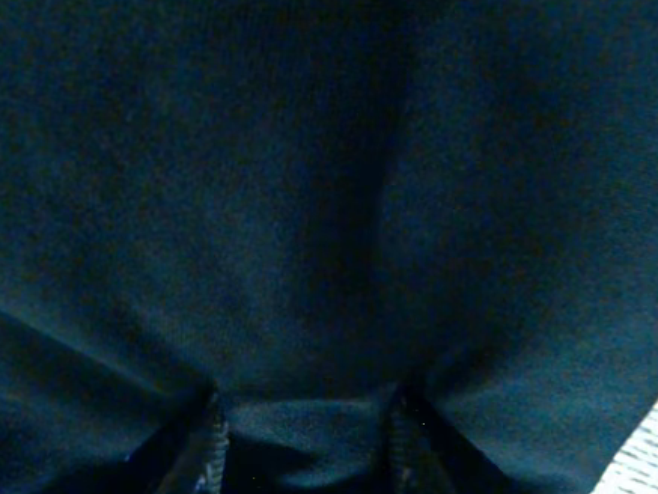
- point (657, 420) distance from viewpoint: 98 mm.
- camera-to-point (345, 392) distance: 98 mm.
- point (562, 475) depth from viewpoint: 102 mm.
- camera depth of point (295, 143): 86 mm.
- point (378, 15) depth estimate: 78 mm.
- true distance point (50, 24) to point (562, 475): 130 mm.
- 3D distance between point (378, 15) and point (267, 204): 37 mm.
- point (50, 24) z-depth: 82 mm.
